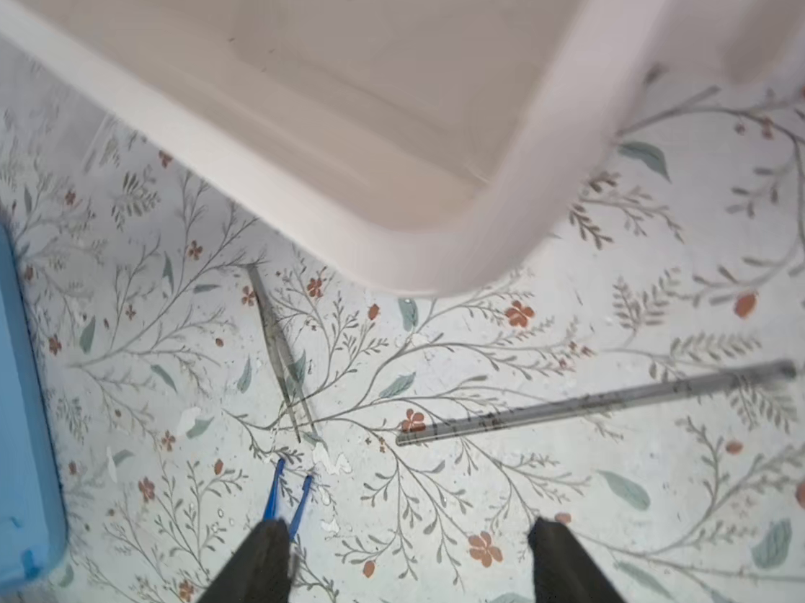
From the jaws, how far left or right is the blue tweezers?
Answer:
left: 9.0 centimetres
Looking down the gripper's axis, how far ahead of the tips is the rod @ (744, 377)?
Answer:
approximately 11.1 centimetres
For alignment with the rod @ (744, 377), what lateral step should the arm take?
Answer:
right: 15.2 centimetres
How far should I advance the hand so its fingertips are level with the blue tweezers?
Answer:
approximately 16.7 centimetres
